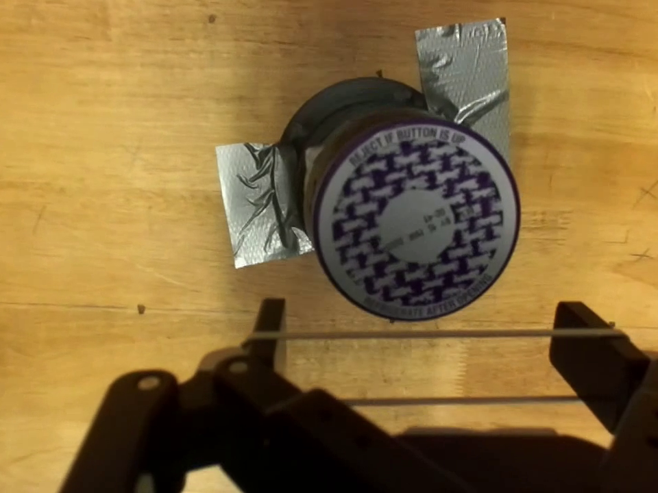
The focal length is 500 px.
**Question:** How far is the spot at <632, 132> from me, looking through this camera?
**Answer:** Approximately 291 millimetres

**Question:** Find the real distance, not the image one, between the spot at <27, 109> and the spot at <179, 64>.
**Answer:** Approximately 87 millimetres

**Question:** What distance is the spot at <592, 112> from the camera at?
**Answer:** Approximately 287 millimetres

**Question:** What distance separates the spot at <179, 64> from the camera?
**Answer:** Approximately 270 millimetres

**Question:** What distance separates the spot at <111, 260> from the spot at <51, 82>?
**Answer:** Approximately 102 millimetres

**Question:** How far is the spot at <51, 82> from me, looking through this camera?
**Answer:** Approximately 270 millimetres

